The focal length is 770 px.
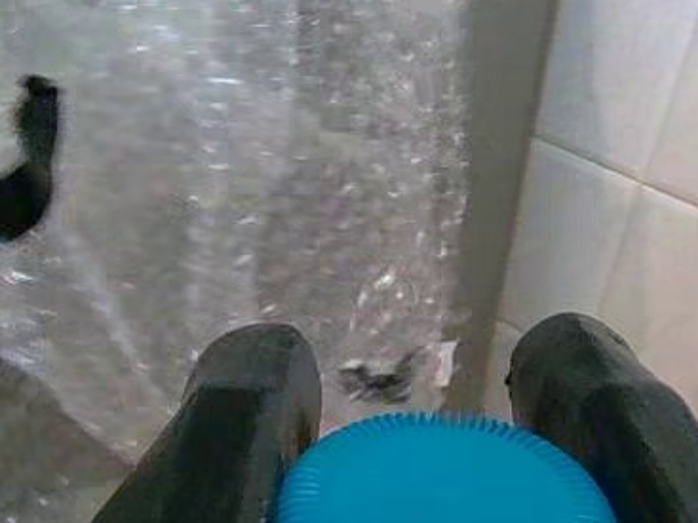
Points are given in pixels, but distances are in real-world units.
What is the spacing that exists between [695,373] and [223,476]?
76.5 cm

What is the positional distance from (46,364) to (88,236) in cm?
5.1

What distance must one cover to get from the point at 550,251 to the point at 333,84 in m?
0.539

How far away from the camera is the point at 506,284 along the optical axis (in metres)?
0.844

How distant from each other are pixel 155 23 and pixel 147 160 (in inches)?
1.58

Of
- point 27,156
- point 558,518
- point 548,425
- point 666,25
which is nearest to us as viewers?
point 558,518

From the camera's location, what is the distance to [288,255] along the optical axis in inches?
11.70

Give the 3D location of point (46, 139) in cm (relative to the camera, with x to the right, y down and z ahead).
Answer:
(-8.4, -3.4, 21.7)

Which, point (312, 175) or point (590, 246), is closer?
point (312, 175)

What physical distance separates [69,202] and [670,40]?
21.79 inches

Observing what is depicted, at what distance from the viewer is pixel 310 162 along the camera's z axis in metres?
0.298

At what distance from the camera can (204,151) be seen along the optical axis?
0.256 m

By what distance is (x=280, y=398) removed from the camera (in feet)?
0.252

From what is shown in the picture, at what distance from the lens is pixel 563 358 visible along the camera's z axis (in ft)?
0.285

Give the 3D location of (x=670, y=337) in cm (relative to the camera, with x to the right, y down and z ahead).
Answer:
(31.0, 7.4, 74.2)

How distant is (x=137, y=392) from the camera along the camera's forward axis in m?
0.271

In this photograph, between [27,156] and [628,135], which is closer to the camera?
[27,156]

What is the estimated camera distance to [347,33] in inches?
12.08

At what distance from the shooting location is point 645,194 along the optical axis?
0.702 metres

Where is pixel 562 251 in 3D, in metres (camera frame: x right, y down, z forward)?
(0.215, -0.009, 0.784)

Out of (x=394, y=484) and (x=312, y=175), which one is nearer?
(x=394, y=484)

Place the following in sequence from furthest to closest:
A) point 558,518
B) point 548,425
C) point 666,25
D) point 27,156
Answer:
point 666,25
point 27,156
point 548,425
point 558,518

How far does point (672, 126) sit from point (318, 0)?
47.0cm
